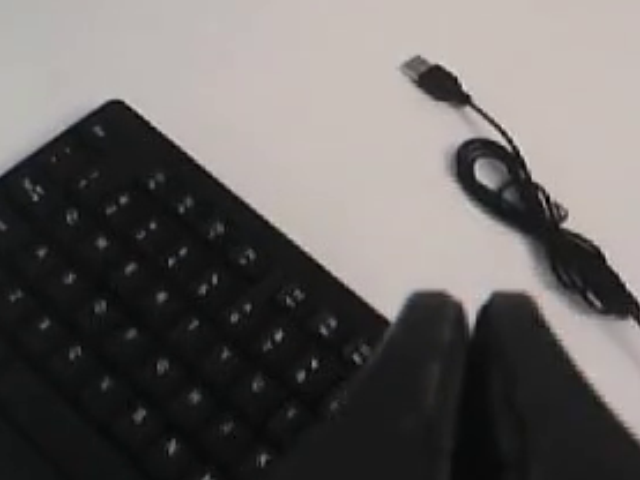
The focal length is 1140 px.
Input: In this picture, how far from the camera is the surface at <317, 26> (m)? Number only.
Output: 0.588
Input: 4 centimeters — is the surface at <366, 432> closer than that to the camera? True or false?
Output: False.
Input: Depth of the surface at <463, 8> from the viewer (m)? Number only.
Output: 0.594
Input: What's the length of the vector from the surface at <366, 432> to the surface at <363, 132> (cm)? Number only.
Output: 47.0
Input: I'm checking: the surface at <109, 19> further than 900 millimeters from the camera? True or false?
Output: False.
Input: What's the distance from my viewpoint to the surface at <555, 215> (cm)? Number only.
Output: 51.9
